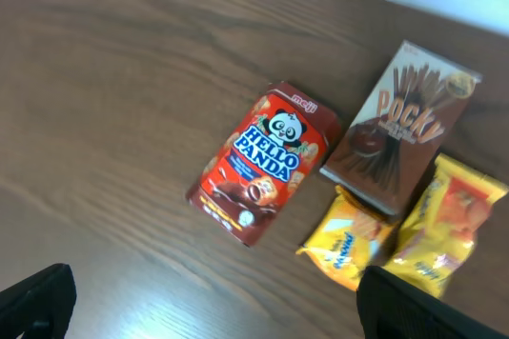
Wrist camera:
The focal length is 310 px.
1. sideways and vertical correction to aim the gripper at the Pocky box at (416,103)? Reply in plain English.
It needs 18.5 centimetres right and 0.5 centimetres up.
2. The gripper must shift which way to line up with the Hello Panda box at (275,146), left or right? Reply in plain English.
From what I can see, right.
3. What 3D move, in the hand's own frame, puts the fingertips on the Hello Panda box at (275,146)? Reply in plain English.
It's 5.5 centimetres right, 2.8 centimetres down and 18.5 centimetres forward in the gripper's frame.
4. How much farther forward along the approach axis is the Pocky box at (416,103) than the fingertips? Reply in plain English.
Roughly 20.9 centimetres ahead of the tips.
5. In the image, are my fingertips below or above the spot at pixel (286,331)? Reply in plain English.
The fingertips appear above the spot at pixel (286,331) in the image.
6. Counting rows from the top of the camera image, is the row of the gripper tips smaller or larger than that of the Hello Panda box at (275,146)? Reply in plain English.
The row number is larger for the gripper tips.
